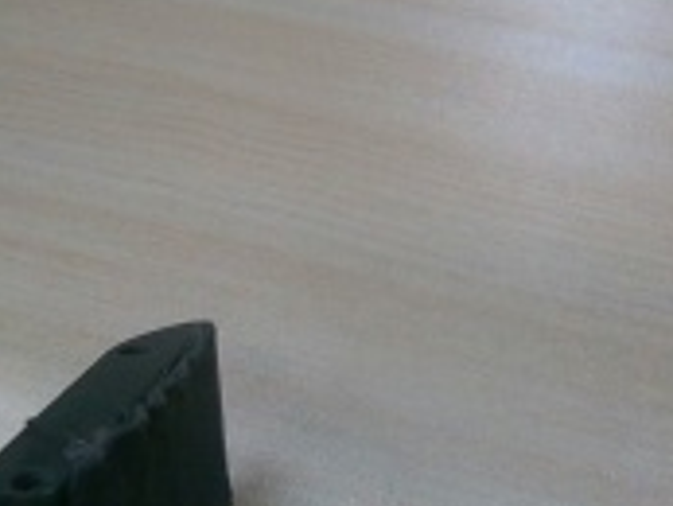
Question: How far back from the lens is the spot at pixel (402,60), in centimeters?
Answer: 15.7 cm

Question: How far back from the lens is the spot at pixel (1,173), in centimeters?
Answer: 14.8 cm

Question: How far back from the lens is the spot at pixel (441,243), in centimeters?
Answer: 12.9 cm

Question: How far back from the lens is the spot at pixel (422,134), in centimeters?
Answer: 14.4 cm

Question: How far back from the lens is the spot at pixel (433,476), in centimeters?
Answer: 10.5 cm

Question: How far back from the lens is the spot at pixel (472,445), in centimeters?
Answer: 10.7 cm

